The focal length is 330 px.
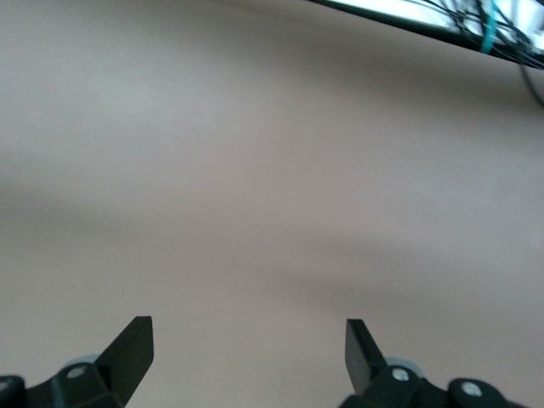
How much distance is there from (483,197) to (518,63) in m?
0.224

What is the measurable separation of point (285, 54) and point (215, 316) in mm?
462

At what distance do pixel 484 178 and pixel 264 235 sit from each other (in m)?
0.389

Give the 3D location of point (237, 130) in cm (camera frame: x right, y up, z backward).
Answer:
(-6.1, 12.4, -54.5)

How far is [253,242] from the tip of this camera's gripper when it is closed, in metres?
0.407

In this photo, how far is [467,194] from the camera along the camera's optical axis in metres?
0.563

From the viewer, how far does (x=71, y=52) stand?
20.71 inches

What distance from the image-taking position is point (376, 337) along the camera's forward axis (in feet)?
1.949

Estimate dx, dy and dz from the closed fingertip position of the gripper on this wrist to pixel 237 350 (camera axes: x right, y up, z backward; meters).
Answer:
(-0.056, -0.204, -0.431)

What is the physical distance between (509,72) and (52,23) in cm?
74.4

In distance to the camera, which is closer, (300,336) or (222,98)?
(222,98)

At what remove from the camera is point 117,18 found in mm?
520

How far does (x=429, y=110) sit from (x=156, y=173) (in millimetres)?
468

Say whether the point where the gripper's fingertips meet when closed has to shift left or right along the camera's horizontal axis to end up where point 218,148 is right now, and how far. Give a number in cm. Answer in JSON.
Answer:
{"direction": "left", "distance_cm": 8.3}

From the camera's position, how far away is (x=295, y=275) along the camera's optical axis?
0.578 meters

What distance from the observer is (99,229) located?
22.22 inches

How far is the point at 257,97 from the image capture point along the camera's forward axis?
538mm

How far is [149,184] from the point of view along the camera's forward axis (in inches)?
21.85

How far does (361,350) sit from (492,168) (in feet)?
1.862

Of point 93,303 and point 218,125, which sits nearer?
point 218,125

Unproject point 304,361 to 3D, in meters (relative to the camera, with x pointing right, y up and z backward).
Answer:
(0.056, -0.286, -0.599)

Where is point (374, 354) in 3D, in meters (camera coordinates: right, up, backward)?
(0.036, -0.053, -0.116)

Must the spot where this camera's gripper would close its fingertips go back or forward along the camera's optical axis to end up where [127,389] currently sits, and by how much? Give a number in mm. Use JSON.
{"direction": "back", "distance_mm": 41}

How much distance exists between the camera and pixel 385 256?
575 mm

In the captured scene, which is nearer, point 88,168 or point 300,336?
point 88,168
